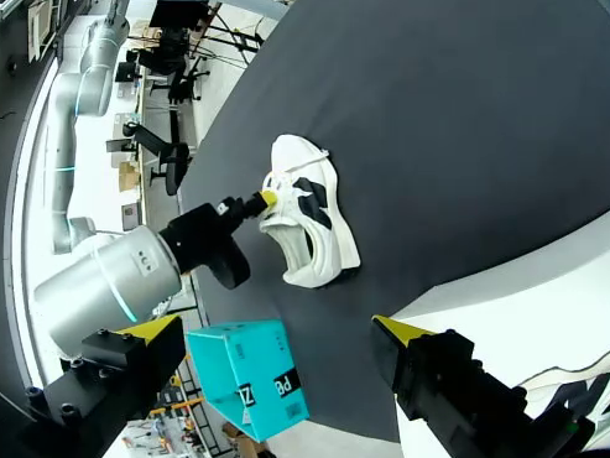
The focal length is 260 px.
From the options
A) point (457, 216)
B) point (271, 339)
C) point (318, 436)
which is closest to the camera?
point (457, 216)

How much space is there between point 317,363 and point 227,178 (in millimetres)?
581

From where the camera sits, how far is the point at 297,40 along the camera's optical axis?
0.477 meters

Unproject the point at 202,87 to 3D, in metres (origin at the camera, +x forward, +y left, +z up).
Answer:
(2.921, 1.331, 1.898)

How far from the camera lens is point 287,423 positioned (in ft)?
1.681

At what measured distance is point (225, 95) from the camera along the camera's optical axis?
93.65 inches

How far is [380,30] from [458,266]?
1.264 ft

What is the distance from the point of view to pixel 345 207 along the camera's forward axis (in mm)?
442

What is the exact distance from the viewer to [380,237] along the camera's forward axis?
395mm

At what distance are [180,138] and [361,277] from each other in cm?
414.6

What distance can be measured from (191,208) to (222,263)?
856 millimetres

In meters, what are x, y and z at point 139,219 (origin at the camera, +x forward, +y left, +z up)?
(2.770, 2.043, 0.105)

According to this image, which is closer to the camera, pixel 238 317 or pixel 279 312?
pixel 279 312

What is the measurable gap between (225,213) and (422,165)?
27.4cm

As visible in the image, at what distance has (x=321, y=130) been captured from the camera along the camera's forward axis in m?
0.464

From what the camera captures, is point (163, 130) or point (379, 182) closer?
point (379, 182)

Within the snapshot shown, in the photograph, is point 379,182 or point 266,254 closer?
point 379,182

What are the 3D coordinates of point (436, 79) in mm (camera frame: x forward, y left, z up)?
(289, -190, 204)

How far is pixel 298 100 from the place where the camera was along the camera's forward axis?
499 mm

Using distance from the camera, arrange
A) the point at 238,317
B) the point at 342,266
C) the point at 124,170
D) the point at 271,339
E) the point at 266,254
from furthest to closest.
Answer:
the point at 124,170, the point at 238,317, the point at 266,254, the point at 271,339, the point at 342,266

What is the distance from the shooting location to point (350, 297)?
1.469 ft

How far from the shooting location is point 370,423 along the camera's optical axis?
0.412m

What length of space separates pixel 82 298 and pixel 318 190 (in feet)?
1.228
